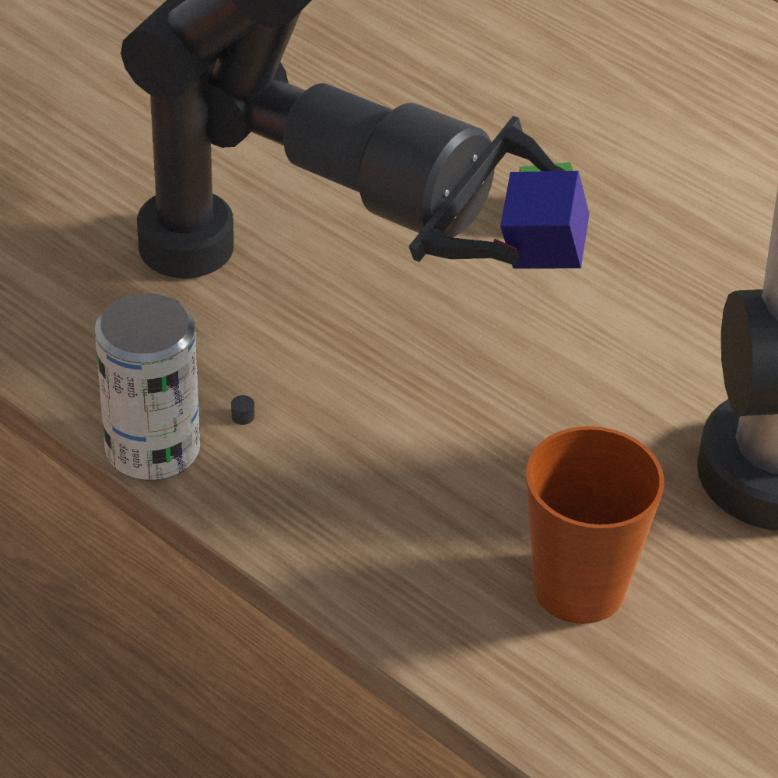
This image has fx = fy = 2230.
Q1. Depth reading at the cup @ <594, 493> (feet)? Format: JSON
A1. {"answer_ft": 4.8}

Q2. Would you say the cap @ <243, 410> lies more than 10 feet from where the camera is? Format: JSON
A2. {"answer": false}

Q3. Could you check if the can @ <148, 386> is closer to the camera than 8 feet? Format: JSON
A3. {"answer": true}

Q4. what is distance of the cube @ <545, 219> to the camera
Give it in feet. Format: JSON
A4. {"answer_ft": 4.8}

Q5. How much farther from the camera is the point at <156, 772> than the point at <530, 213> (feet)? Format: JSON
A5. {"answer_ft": 3.0}

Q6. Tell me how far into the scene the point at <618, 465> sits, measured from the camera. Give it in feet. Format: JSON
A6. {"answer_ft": 4.7}

